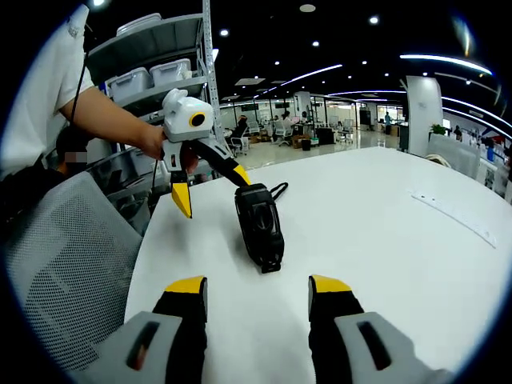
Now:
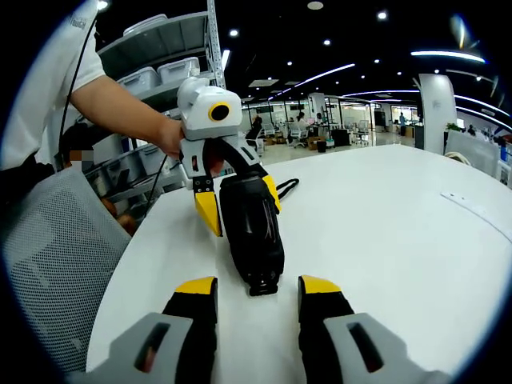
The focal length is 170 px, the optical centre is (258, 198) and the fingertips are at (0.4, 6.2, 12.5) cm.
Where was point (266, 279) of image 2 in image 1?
[273, 260]
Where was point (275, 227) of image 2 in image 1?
[278, 224]
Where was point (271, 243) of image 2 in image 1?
[275, 234]
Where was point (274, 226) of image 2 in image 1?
[278, 223]
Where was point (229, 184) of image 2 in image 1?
[244, 194]
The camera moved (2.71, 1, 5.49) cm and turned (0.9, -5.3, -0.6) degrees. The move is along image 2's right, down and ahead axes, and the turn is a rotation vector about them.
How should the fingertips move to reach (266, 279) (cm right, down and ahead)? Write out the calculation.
Match in image 1: (273, 260)
Lens distortion: small
Corrected for the turn = (273, 260) rotated by (-0.9, 5.3, 0.6) degrees = (288, 264)
Disparity in x = 288 - 266 = 22 px
Pixels from centre = 288 - 258 = 30 px
Depth = (focal length * move right - pixels from centre * move ahead) / disparity = (170 * 2.71 - 30 * 5.49) / 22 = (460.7 - 164.7) / 22 = 296 / 22 = 13.5 cm
Right of the camera ≈ 0.7 cm
Down from the camera ≈ 7.0 cm
Offset = (right, down, depth) - fingertips = (0.7, 7.0, 13.5) - (0.4, 6.2, 12.5) = (0.3, 0.8, 1.0) cm
Between the fingers? maybe
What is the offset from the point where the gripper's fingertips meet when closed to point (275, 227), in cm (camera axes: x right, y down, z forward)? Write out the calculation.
Match in image 1: (278, 224)
Lens distortion: small
Corrected for the turn = (278, 224) rotated by (-0.9, 5.3, 0.6) degrees = (294, 227)
Disparity in x = 294 - 275 = 19 px
Pixels from centre = 294 - 258 = 36 px
Depth = (focal length * move right - pixels from centre * move ahead) / disparity = (170 * 2.71 - 36 * 5.49) / 19 = (460.7 - 197.64) / 19 = 263.06 / 19 = 13.8 cm
Right of the camera = (x - centre x) * depth / focal length = (275 - 258) * 13.8 / 170 = 1.4 cm
Down from the camera = (y - centre y) * depth / focal length = (227 - 198) * 13.8 / 170 = 2.4 cm
Offset = (right, down, depth) - fingertips = (1.4, 2.4, 13.8) - (0.4, 6.2, 12.5) = (1.0, -3.8, 1.3) cm
Between the fingers? no
